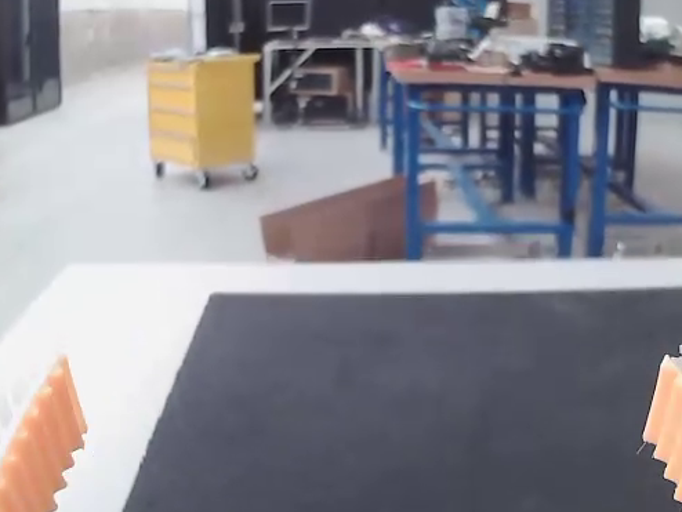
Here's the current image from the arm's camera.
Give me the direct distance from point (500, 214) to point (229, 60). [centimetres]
I get 209.2 cm.
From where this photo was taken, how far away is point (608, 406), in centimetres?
Maybe 69.7 cm.
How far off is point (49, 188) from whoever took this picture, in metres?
5.098 m or so.
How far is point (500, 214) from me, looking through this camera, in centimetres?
About 400.0 cm.
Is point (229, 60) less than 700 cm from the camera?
yes
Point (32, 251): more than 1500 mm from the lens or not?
yes
